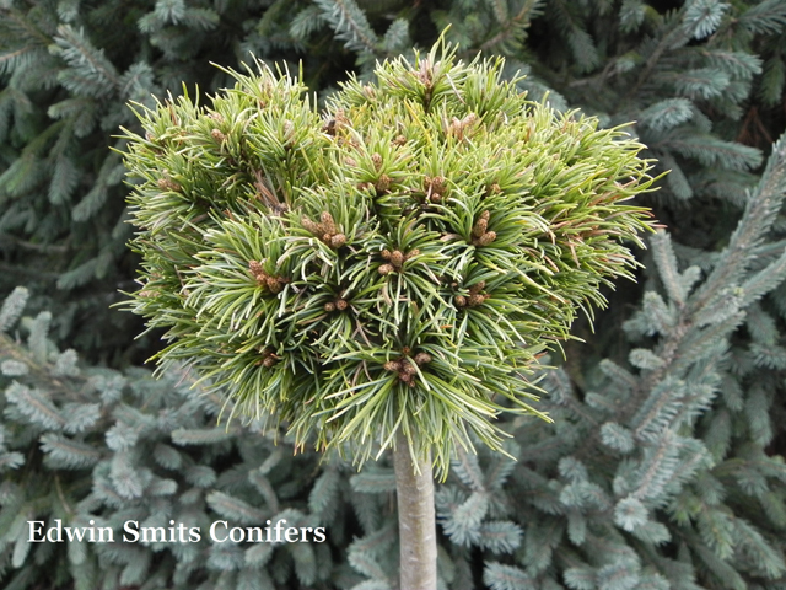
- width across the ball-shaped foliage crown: 0.32 m
